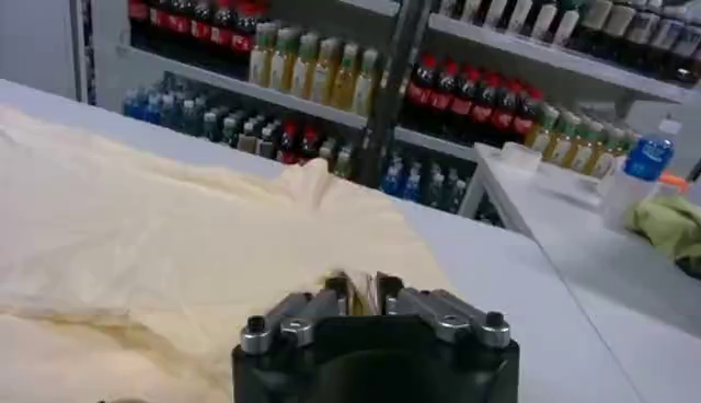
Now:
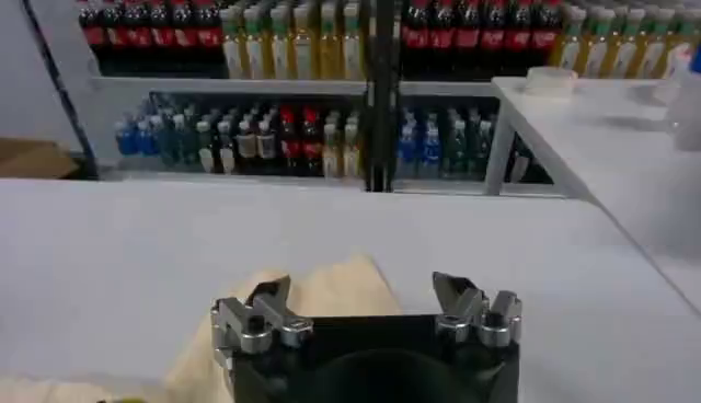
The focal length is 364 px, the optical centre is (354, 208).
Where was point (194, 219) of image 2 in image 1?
[218, 167]
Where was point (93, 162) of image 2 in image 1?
hidden
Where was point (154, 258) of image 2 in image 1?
[185, 183]
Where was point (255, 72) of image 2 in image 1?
[273, 83]
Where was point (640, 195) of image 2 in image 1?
[568, 246]
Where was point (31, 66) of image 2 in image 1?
[52, 19]
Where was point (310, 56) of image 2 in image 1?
[325, 83]
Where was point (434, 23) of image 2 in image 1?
[436, 86]
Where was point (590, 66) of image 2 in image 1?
[555, 157]
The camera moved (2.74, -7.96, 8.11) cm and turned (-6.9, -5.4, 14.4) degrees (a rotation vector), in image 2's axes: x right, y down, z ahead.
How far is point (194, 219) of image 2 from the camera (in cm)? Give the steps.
Match in image 1: (218, 167)
Lens distortion: small
Corrected for the turn = (218, 167) rotated by (6.9, 5.4, -14.4) degrees = (243, 155)
Disparity in y = 155 − 219 = -64 px
Pixels from centre = 155 − 208 = -53 px
Depth = (focal length × move down − pixels from centre × move ahead) / disparity = (364 × (-7.96) − (-53) × 8.11) / (-64) = (-2897.44 − (-429.83)) / (-64) = -2467.61 / (-64) = 38.6 cm
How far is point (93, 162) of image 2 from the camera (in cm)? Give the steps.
Match in image 1: hidden, so can't triangulate
Depth by eye ≈ 120.8 cm
